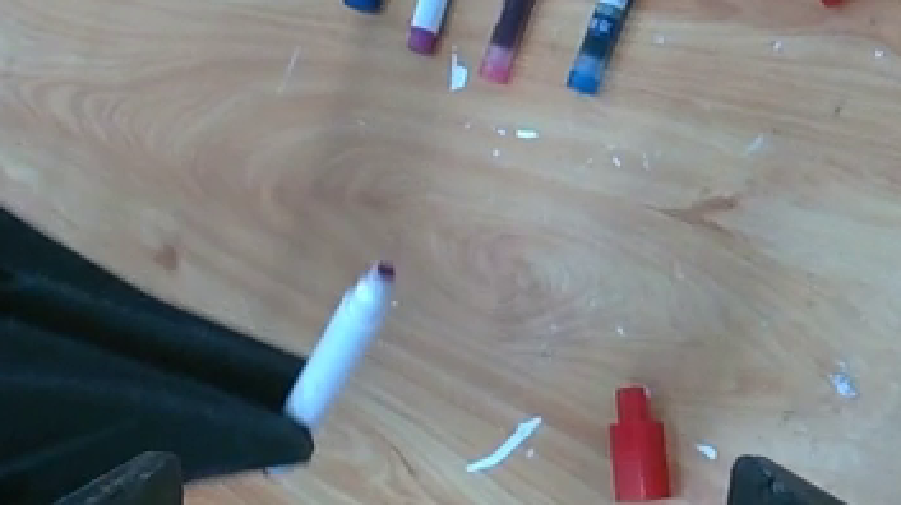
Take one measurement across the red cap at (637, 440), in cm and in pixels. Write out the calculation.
True size ≈ 3.4 cm
Endpoints: (633, 385), (643, 500)
Size in pixels = sqrt((643 - 633)^2 + (500 - 385)^2) = 115 px
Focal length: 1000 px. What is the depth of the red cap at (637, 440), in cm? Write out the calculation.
Depth = focal length * true size / size in pixels = 1000 * 3.4 / 115 = 29.6 cm
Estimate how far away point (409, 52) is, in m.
0.378
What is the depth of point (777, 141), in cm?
28.5
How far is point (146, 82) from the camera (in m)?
0.485
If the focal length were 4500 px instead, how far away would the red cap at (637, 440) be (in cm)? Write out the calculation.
Depth = focal length * true size / size in pixels = 4500 * 3.4 / 115 = 133.0 cm
